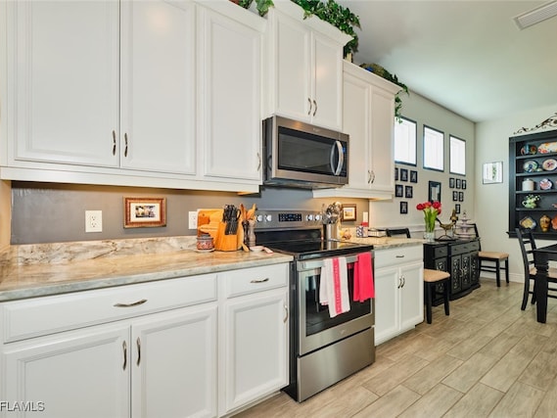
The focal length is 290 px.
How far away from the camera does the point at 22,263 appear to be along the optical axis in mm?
1527

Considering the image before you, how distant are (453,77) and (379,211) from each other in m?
1.95

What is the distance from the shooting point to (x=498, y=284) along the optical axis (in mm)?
4389

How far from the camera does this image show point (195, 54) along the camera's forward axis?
1782 mm

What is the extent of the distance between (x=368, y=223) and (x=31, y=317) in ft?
9.71

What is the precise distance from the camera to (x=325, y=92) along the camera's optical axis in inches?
91.4

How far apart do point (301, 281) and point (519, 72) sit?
3846 millimetres

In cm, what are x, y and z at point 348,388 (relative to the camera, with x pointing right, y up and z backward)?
(47, -120, -193)

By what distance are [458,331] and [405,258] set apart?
1.00 m

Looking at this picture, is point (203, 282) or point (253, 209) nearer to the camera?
point (203, 282)

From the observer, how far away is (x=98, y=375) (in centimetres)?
124

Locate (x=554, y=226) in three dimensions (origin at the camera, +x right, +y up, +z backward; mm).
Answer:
(4351, -278, -4407)

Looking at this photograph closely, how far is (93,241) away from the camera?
1.72 meters

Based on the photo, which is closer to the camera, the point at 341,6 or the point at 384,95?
the point at 341,6

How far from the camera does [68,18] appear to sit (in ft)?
4.70

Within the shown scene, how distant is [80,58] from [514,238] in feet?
20.0

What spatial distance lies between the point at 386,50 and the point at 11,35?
296 centimetres

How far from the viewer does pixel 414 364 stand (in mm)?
2207

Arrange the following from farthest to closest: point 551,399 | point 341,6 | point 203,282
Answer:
point 341,6 → point 551,399 → point 203,282

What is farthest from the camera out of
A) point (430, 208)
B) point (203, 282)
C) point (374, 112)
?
point (430, 208)

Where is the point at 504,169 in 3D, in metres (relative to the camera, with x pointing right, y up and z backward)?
(3.95, 0.68, -4.92)

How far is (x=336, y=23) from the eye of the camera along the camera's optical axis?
2331 millimetres
